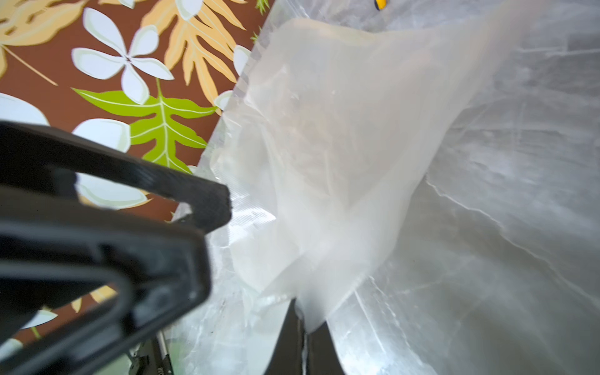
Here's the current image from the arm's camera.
Tell me the distance from the viewpoint to the point at (222,53). In cm, please. Round it. Leave out the unit. 51
Tell me the distance from the viewpoint to the point at (95,112). In cm, please. Round it. Leave out the unit. 39
Tell me the distance from the viewpoint to the point at (226,261). In cm, please. Round it. Leave out the unit. 28
Tell me the distance from the viewpoint to the point at (225,50). In cm, please. Round it. Leave out the unit. 52
Tell me the distance from the viewpoint to the point at (440,170). In cm, please. Round it. Leave out the unit. 15
Tell me the distance from the viewpoint to the point at (515,322). In cm, please. Round it. Leave out the unit. 11
How far is the point at (95,112) located from the point at (222,53) (cm)? Round it. Leave out the unit. 29
Find the depth of the point at (543,142). In cm, please. Round it. Leave out the unit. 12
